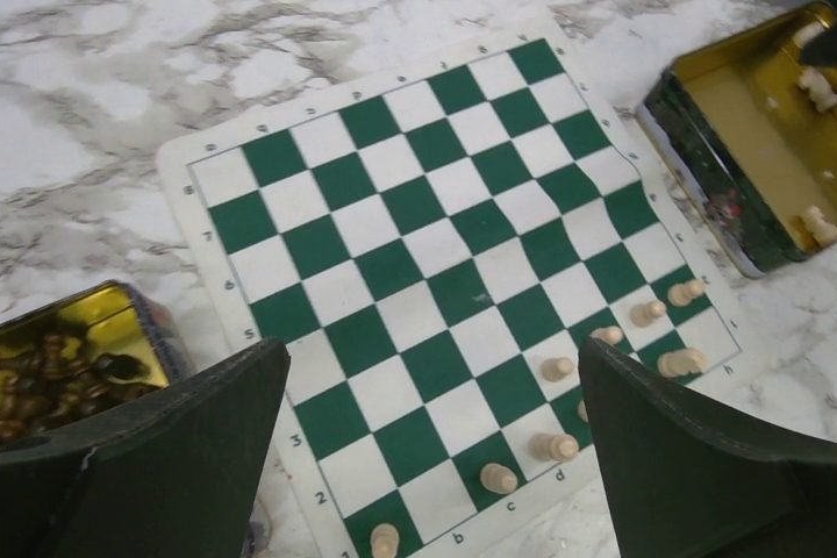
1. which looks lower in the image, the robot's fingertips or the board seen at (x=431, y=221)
the robot's fingertips
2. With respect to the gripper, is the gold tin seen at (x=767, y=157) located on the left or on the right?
right
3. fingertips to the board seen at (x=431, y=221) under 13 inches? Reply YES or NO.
YES
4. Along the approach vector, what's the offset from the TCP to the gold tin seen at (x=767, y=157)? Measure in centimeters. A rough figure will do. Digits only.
26
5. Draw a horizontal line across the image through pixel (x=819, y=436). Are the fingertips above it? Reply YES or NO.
YES
